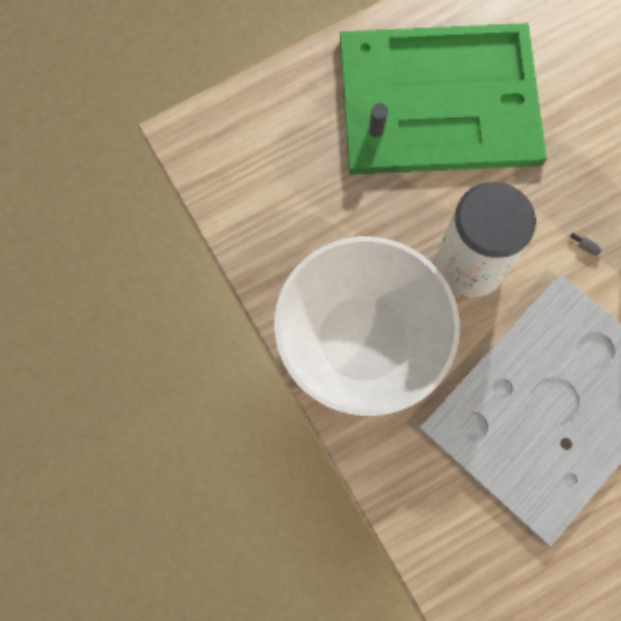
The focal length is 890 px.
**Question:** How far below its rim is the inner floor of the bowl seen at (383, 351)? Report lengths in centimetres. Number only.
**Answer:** 5.3

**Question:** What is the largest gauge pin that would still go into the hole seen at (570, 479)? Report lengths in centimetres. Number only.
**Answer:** 1.3

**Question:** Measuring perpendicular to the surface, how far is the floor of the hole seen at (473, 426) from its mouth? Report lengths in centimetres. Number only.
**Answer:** 0.7

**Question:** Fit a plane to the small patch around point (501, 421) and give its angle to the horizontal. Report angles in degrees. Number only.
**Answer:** 0

